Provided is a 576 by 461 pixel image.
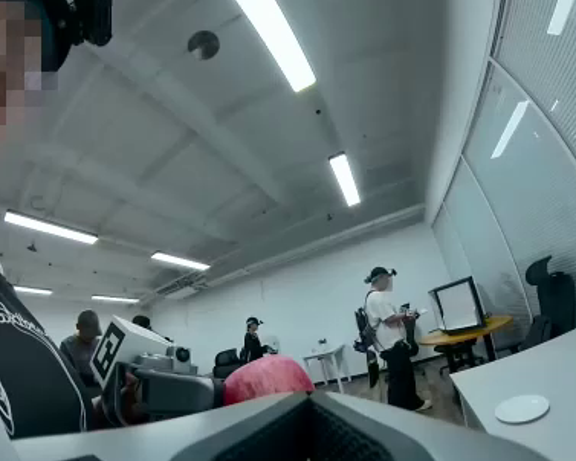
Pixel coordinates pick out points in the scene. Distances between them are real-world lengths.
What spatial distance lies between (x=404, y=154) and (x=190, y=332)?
6565mm

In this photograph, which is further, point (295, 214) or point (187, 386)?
point (295, 214)

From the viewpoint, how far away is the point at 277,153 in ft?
12.03

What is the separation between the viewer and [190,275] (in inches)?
215.59

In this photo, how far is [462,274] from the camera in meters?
2.84

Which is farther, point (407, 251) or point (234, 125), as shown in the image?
point (407, 251)

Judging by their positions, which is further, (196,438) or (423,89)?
(423,89)

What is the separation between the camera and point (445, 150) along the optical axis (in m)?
2.33

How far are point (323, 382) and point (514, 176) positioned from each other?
14.958 feet

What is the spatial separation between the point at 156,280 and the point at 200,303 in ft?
5.14

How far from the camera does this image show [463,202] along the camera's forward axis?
231.2 centimetres

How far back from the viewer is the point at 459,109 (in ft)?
5.70

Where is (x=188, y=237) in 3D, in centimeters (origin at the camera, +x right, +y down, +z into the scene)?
(-223.1, 10.3, 510.9)

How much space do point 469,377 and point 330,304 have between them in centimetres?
385.8

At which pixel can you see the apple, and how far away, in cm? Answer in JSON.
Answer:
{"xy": [265, 379], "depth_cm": 13.9}

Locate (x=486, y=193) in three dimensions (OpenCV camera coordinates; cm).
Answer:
(182.5, -44.2, 174.4)

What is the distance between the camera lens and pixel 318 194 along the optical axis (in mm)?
4715

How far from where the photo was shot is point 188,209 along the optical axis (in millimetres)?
4383
